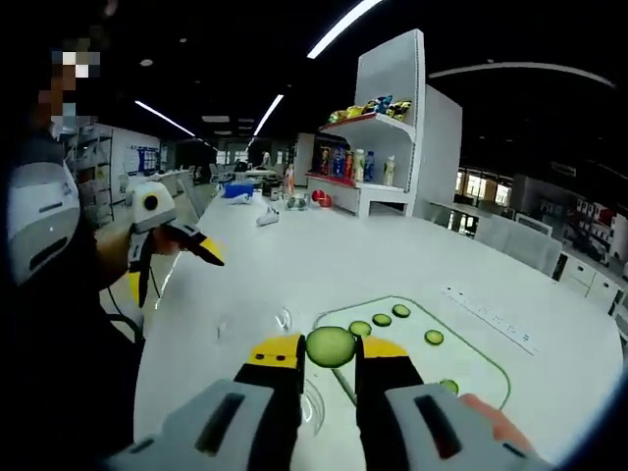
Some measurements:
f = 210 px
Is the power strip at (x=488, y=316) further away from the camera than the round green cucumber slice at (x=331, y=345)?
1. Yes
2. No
1. Yes
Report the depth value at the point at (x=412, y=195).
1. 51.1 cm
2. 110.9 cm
2. 110.9 cm
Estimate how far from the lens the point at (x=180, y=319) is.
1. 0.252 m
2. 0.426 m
1. 0.252 m
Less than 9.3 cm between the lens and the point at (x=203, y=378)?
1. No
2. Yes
1. No
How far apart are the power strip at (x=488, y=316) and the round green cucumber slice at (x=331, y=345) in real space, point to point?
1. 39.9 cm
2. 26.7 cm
1. 39.9 cm
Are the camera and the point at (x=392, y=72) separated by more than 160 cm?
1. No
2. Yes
1. No
